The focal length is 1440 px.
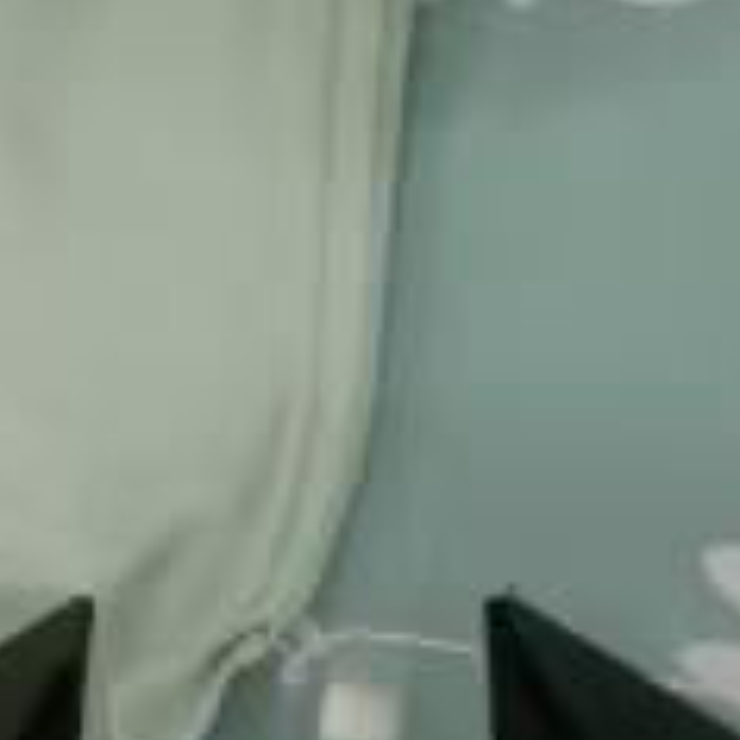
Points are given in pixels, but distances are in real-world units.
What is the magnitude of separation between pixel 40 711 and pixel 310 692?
13.2 cm

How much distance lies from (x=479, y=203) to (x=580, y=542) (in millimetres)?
59

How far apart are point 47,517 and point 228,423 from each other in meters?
0.051

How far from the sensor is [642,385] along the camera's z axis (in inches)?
8.45

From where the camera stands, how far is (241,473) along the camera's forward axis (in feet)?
0.831

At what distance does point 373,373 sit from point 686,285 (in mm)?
51

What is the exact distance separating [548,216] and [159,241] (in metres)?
0.065

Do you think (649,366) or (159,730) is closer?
(649,366)

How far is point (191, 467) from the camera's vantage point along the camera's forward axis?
25.6cm

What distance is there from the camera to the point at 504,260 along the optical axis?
21.3 centimetres

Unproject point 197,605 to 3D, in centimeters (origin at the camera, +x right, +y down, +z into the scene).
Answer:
(-3.3, 4.5, 27.4)

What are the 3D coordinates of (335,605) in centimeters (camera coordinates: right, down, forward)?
(-0.6, 4.4, 26.7)

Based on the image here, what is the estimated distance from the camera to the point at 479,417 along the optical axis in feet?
0.759

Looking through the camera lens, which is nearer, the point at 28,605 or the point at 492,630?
the point at 492,630

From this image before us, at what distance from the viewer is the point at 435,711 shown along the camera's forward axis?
27.2cm

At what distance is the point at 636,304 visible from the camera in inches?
8.19

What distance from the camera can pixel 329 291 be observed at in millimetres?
223

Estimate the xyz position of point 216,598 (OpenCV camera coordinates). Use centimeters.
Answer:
(-2.9, 4.4, 27.2)

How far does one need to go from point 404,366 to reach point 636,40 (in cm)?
6.9

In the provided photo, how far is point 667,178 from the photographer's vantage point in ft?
0.642
